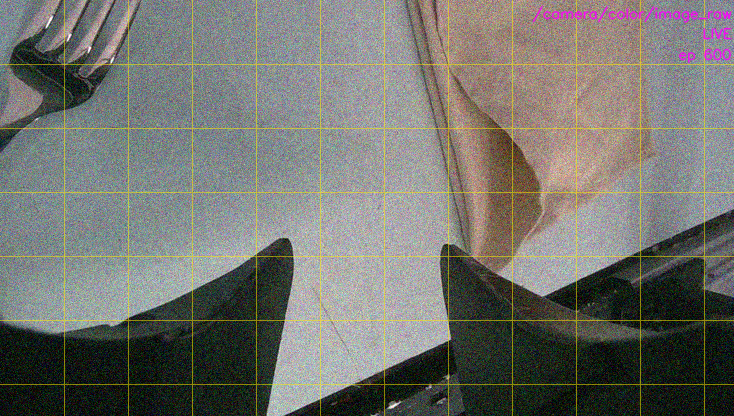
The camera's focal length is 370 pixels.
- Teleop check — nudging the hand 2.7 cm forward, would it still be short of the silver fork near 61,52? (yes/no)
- Yes
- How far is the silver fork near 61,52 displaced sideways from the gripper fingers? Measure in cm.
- Estimate: 11.6 cm to the left.
